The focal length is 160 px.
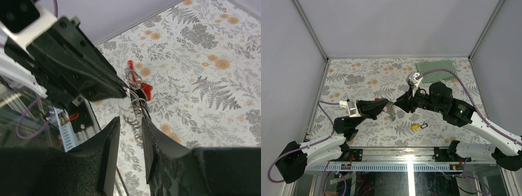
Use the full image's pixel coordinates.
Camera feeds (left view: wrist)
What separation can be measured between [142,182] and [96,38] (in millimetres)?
634

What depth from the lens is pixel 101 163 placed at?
0.211ft

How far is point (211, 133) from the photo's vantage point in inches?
17.77

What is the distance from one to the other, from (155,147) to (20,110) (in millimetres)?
770

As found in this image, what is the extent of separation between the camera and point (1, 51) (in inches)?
11.70

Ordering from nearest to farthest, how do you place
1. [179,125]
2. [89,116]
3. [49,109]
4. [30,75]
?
[30,75], [179,125], [89,116], [49,109]

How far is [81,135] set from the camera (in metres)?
0.526

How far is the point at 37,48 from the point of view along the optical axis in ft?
0.582

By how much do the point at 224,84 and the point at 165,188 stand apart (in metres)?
0.534

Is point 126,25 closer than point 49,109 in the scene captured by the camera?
No

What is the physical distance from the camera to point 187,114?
1.604ft

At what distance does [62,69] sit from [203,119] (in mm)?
418

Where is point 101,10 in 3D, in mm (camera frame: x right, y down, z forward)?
(-127, -370, 659)

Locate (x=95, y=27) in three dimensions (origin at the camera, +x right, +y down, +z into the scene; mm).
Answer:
(-163, -319, 706)

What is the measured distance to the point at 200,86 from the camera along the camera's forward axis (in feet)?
1.706

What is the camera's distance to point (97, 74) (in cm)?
17.4

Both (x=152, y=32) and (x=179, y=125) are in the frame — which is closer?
(x=179, y=125)
